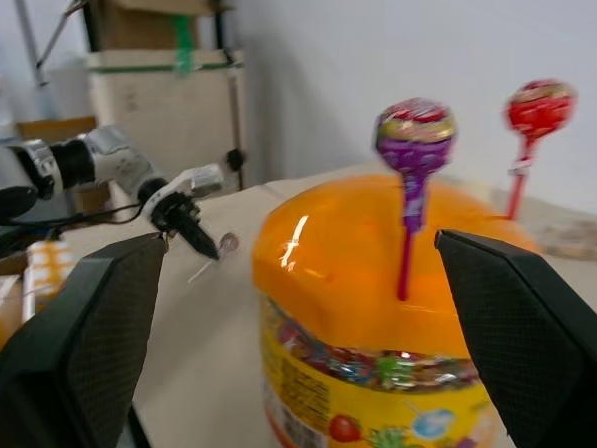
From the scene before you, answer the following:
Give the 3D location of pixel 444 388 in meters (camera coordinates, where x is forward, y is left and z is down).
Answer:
(0.163, -0.060, 0.068)

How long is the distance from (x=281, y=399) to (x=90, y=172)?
1.169 feet

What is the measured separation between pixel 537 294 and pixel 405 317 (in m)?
0.083

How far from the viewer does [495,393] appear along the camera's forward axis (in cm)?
7.8

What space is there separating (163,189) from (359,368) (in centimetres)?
36.5

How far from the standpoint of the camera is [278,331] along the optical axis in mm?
190

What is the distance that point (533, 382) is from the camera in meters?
0.068

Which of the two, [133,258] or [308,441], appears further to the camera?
[308,441]

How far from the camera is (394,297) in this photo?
5.88 inches

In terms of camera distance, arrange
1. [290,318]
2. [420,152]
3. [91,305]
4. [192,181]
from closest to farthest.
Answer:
[91,305], [420,152], [290,318], [192,181]

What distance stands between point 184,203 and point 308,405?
1.085 feet

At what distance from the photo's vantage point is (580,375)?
0.059 metres

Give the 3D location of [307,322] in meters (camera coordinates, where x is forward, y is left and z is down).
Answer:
(0.165, -0.003, 0.041)

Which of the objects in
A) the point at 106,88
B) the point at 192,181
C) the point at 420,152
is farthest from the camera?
the point at 106,88

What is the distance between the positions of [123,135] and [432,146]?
17.07 inches

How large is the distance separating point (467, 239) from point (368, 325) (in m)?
0.069

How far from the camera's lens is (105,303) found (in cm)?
6.6

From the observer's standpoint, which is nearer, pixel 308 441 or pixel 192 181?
pixel 308 441

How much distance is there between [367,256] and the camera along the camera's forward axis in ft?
0.533

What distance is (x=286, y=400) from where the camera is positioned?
201 millimetres

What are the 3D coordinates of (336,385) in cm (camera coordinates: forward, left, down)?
(17.3, -1.6, 7.1)

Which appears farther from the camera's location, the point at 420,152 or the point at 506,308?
the point at 420,152

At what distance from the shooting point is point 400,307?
147 millimetres
